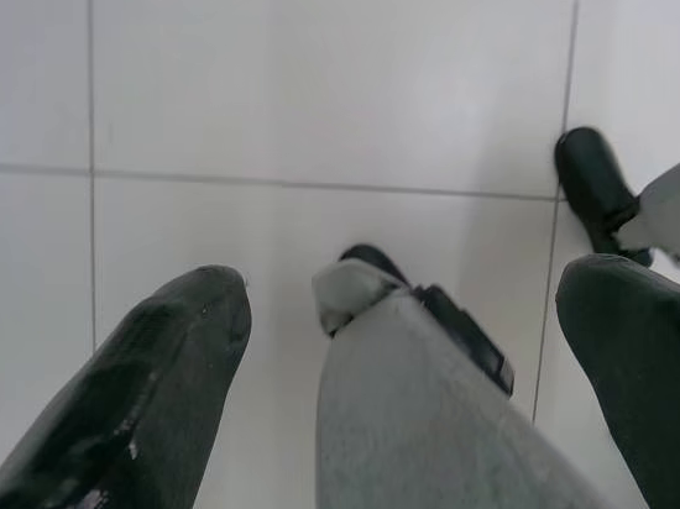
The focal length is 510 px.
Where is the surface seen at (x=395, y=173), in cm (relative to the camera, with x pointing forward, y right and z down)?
(60.9, 6.7, -9.8)

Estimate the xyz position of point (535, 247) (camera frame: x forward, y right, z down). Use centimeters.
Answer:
(61.2, 24.2, -0.8)

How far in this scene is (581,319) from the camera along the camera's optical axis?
9.5cm

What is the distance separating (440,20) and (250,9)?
8.89 inches

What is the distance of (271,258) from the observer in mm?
620

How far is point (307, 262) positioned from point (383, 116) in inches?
7.84

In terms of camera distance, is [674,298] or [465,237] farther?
[465,237]

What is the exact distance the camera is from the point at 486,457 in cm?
11.3

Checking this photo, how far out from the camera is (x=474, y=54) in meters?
0.59

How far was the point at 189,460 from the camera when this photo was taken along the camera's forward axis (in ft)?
0.24

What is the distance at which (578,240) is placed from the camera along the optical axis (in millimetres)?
605

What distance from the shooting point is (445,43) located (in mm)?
591

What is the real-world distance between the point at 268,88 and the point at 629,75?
1.425ft

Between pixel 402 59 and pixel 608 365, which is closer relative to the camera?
pixel 608 365

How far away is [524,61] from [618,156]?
0.534 feet

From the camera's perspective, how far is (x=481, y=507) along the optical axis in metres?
0.11

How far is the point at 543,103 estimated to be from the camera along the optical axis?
1.954 ft

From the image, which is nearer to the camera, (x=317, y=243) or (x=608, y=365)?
(x=608, y=365)

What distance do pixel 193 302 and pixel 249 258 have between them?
547 mm

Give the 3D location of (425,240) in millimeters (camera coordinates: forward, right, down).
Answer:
(616, 106, -17)
